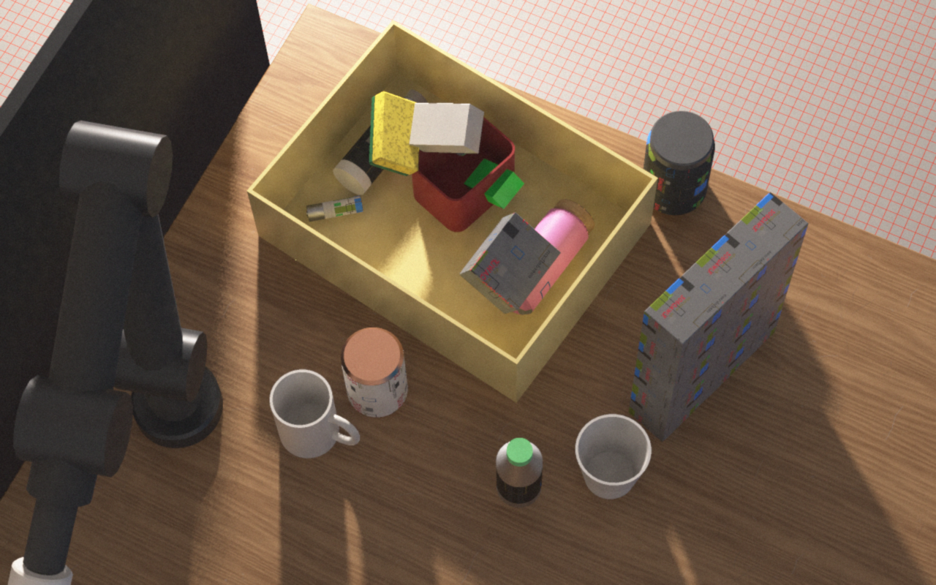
Query: From where this photo was taken, how far away is the bin seen at column 452, row 174? No need to be exact. Reply in plain English.
Result: It's about 246 cm away.
Query: From where this photo was taken, how far away is the block seen at column 447, row 128? No need to be exact. Reply in plain English.
Result: It's about 234 cm away.
Query: From where this photo was taken, how far away is the battery seen at column 334, row 208? No need to be exact. Reply in plain English.
Result: It's about 242 cm away.
Query: From where this photo was taken, how far away is the sponge seen at column 393, row 134? No need to be exact. Reply in plain English.
Result: It's about 234 cm away.
Query: From where this photo was taken, how far away is pixel column 616, row 210? No need to be exact. Reply in plain English.
Result: It's about 244 cm away.
Query: From where this photo was taken, how far away is pixel column 197, row 193? No need to be exact. Reply in plain English.
Result: It's about 246 cm away.
Query: Pixel column 531, row 193 is less than 200 cm from camera, true?
Result: No.
